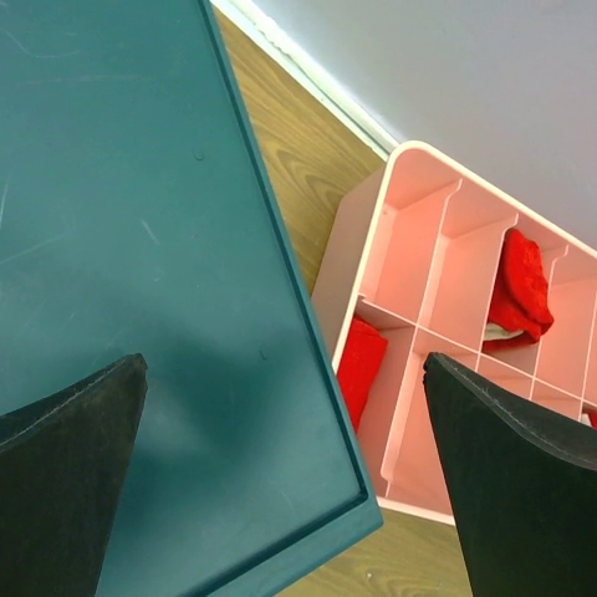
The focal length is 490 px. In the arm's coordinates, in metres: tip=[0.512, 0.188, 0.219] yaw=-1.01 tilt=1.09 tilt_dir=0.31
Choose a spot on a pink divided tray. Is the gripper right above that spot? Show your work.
Pink divided tray: pixel (462, 337)
Where the gripper would land: (242, 369)
Error right in the picture ≈ 0.212 m
Error up in the picture ≈ 0.027 m
Picture right, in the arm's axes = (cos(yaw), sin(yaw)) = (cos(-1.01), sin(-1.01)) = (0.532, -0.847)
Picture up, in the arm's axes = (-sin(yaw), cos(yaw)) = (0.847, 0.532)
Move = error right × picture right + error up × picture up = 0.212 × (0.532, -0.847) + 0.027 × (0.847, 0.532) = (0.136, -0.165) m
New position = tip + move = (0.512, 0.188) + (0.136, -0.165) = (0.648, 0.023) m
Distance to move = √(0.136² + (-0.165)²) = 0.214 m
Lined up (within 0.02 m)? 0.214 ≥ 0.02, so no
